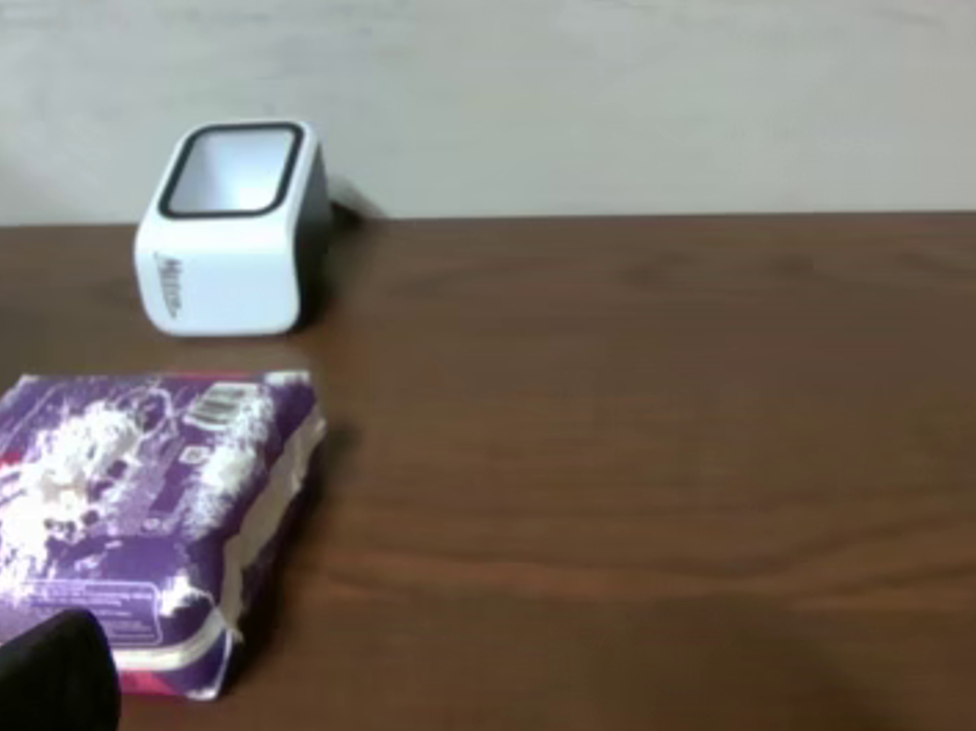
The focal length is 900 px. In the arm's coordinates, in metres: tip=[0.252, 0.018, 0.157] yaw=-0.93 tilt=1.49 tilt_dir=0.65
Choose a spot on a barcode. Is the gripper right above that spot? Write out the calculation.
Barcode: pixel (227, 398)
Spot straight below the gripper: below the picture
Error right in the picture ≈ -0.127 m
Error up in the picture ≈ 0.223 m
Picture right, in the arm's axes = (cos(yaw), sin(yaw)) = (cos(-0.93), sin(-0.93)) = (0.598, -0.802)
Picture up, in the arm's axes = (-sin(yaw), cos(yaw)) = (0.802, 0.598)
Move = error right × picture right + error up × picture up = -0.127 × (0.598, -0.802) + 0.223 × (0.802, 0.598) = (0.103, 0.235) m
Target = tip + move = (0.252, 0.018) + (0.103, 0.235) = (0.355, 0.253) m
Length of the move = √(0.103² + 0.235²) = 0.257 m
Lined up (within 0.02 m)? 0.257 ≥ 0.02, so no
